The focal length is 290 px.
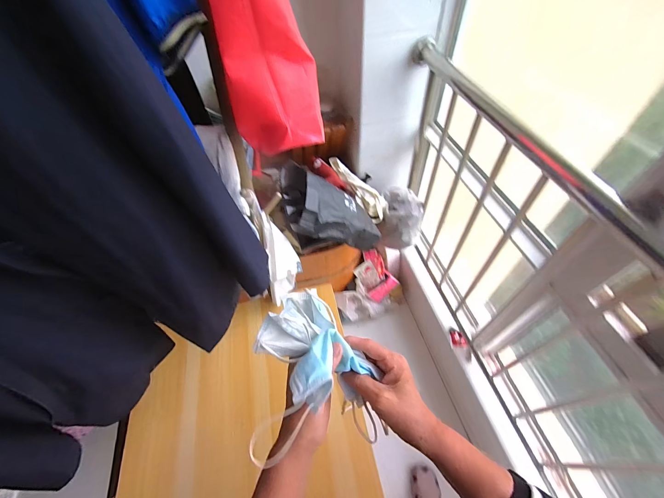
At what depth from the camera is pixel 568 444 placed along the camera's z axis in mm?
985

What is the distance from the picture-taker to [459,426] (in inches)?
49.65

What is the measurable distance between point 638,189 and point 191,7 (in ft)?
2.65

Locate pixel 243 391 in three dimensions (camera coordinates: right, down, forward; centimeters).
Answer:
(-27.2, 43.5, 87.7)

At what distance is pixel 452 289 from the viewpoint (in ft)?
4.03

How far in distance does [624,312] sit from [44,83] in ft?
3.38

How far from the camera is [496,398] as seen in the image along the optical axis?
3.329 feet

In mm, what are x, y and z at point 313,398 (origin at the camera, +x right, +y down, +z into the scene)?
(-19, 155, 298)

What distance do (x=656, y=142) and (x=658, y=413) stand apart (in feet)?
1.68

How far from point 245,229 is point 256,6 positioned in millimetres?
378

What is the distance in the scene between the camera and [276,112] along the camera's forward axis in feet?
1.77

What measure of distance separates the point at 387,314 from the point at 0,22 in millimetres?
1456

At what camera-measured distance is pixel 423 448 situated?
0.32 m

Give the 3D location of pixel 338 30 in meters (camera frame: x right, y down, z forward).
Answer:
(0.024, -0.776, 1.017)

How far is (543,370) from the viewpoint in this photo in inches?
39.51

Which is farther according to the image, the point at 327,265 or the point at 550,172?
the point at 327,265

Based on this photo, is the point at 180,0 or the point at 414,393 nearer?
the point at 414,393

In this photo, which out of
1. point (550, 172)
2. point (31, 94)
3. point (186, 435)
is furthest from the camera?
point (186, 435)

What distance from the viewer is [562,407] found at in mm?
976

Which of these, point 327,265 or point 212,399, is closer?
point 212,399

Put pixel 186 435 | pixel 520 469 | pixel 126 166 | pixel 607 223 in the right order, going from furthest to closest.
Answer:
pixel 520 469
pixel 186 435
pixel 607 223
pixel 126 166

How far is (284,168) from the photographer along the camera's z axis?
1026 millimetres

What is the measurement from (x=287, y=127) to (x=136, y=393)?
652mm
